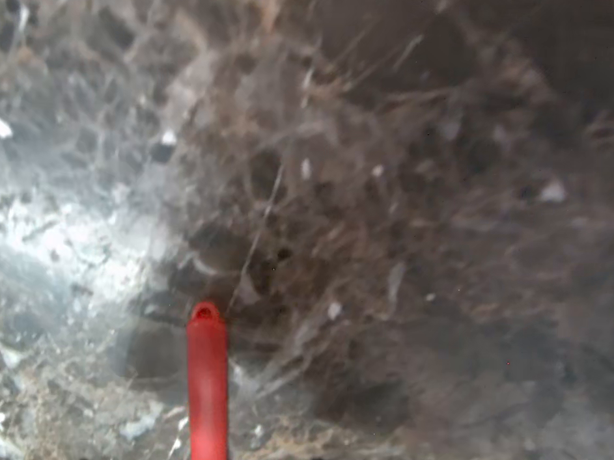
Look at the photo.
<question>How far is the spot at (118, 97) from me, looking through this camera? I need it in centimeters. Roughly is fine. Tell me briefly.</question>
<answer>The spot at (118, 97) is at a depth of 8 centimetres.</answer>
<question>Which object lies further away from the lens, the stylus at (209, 447) or the spot at (56, 157)? Answer in a sentence.</question>
<answer>Depth comparison of the stylus at (209, 447) and the spot at (56, 157): the farther is the stylus at (209, 447).</answer>
<question>I need to know: is the spot at (135, 45) over 3.3 centimetres from the camera? Reply YES or NO.</question>
<answer>YES</answer>
<question>Give me the range from the camera to the spot at (43, 116). I need it in centimeters. Roughly is fine. Answer in a sentence.</question>
<answer>The camera is separated from the spot at (43, 116) by 8 centimetres.</answer>
<question>From the camera, how far is the spot at (33, 222)? I need it in centimeters. Roughly is fine. Answer in a sentence.</question>
<answer>Along the camera's viewing axis, the spot at (33, 222) is 9 centimetres out.</answer>
